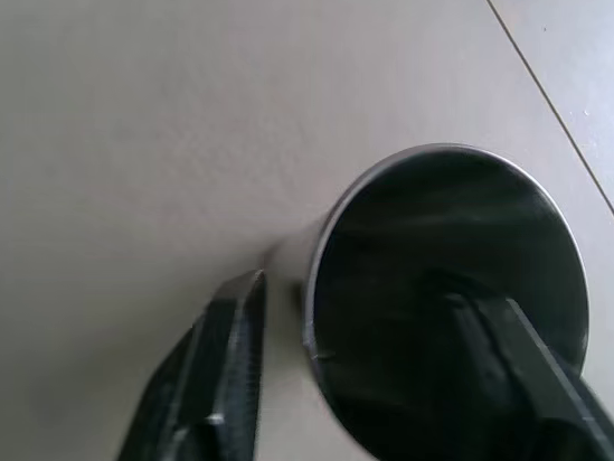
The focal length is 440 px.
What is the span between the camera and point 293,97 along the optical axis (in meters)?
0.16

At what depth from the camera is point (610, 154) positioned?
8.64 inches

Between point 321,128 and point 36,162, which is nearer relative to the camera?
point 36,162

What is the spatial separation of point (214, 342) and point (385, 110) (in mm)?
135

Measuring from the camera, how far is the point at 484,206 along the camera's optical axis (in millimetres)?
94

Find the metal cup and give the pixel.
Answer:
(444,226)

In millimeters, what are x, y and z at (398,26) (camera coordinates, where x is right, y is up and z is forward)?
(38, 84, 183)

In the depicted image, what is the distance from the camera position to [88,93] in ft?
0.45

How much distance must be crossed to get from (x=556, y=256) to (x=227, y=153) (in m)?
0.10

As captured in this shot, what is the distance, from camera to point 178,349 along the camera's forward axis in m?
0.07

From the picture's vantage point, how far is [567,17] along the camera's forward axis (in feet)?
0.72

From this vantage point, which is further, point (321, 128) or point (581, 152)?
point (581, 152)

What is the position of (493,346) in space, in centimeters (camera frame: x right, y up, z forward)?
(2.8, -1.7, 6.5)

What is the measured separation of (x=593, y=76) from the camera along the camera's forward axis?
0.726 ft

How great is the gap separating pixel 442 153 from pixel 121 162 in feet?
0.33

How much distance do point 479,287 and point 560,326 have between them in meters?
0.03

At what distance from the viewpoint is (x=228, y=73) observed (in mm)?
155

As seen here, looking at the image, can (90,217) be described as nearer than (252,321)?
No
